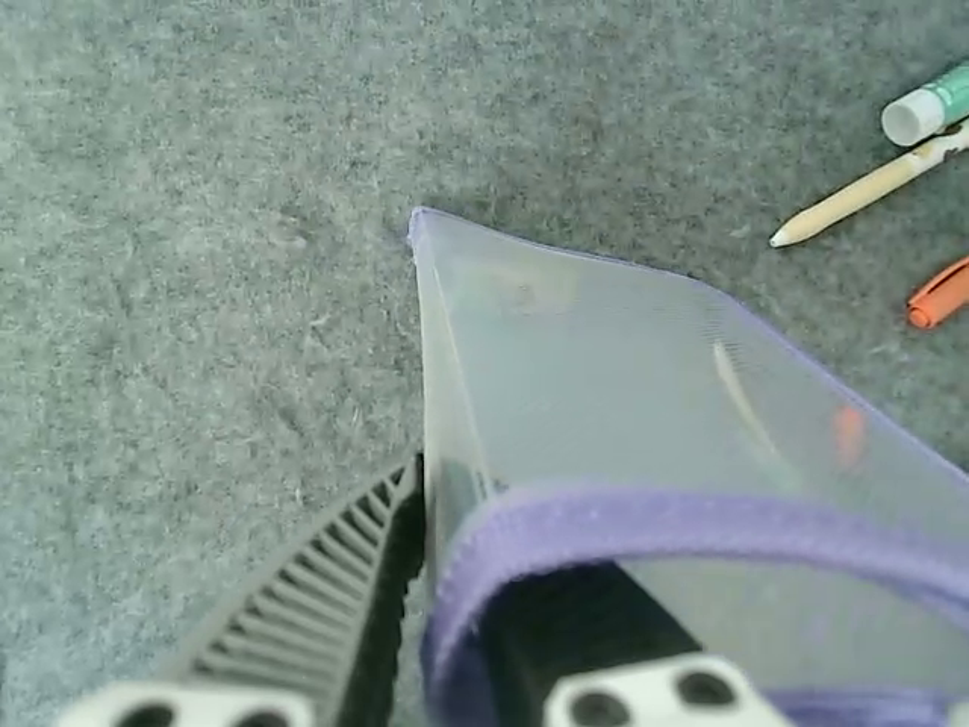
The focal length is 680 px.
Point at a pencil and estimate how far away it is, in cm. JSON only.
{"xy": [863, 188], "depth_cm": 29.3}
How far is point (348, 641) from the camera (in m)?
0.086
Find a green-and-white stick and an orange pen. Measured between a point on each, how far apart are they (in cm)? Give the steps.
Green-and-white stick: pixel (931, 106), depth ≈ 28.7 cm
Orange pen: pixel (939, 293), depth ≈ 29.7 cm
Offset across the image ≈ 7.8 cm
Depth offset = 29.7 - 28.7 = 1.0 cm
Straight-line distance = √(offset across the image² + depth offset²) = √(7.8² + 1.0²) = 7.9 cm
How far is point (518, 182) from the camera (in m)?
0.285
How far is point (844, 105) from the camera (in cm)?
30.0
